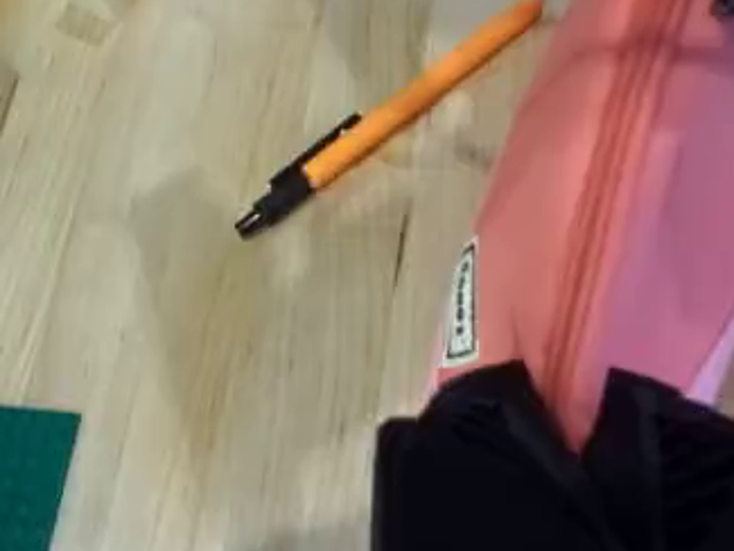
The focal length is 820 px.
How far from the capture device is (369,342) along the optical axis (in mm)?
287

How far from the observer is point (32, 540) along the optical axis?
0.925 feet

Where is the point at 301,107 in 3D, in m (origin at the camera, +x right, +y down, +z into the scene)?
(-0.026, -0.067, 0.331)

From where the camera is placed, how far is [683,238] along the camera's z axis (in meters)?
0.21

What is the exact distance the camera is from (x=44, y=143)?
1.152 ft

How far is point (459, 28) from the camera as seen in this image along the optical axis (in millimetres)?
329

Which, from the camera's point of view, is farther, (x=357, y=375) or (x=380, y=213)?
(x=380, y=213)

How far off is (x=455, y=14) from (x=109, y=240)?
0.536ft

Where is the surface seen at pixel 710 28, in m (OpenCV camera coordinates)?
(0.088, -0.063, 0.216)

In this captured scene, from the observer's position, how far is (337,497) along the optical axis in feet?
0.88

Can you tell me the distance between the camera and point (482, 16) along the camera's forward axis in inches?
12.96

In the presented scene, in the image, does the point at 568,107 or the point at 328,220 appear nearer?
the point at 568,107

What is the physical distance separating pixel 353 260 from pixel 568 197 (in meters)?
0.11

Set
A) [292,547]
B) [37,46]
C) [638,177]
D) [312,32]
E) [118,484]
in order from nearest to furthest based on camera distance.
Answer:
1. [638,177]
2. [292,547]
3. [118,484]
4. [312,32]
5. [37,46]

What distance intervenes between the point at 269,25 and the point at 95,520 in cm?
20.8

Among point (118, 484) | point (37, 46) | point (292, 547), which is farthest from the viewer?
point (37, 46)

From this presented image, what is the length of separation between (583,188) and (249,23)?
0.20 m

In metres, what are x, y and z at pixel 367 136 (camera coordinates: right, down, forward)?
(0.000, -0.051, 0.309)

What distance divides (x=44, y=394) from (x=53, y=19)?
0.18 metres

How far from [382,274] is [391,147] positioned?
0.169ft

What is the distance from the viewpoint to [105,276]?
32.0 cm

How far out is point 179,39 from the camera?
0.36 meters
